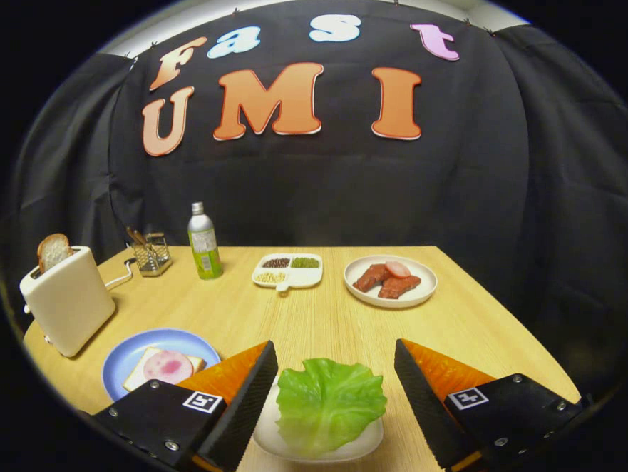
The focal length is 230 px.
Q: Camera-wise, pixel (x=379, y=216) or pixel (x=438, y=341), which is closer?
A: Pixel (x=438, y=341)
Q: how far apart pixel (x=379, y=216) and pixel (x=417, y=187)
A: About 168 mm
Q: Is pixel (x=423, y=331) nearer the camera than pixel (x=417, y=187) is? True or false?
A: True
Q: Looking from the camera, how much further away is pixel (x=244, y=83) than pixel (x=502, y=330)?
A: About 319 mm
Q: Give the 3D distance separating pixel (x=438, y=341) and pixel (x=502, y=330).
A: About 141 mm
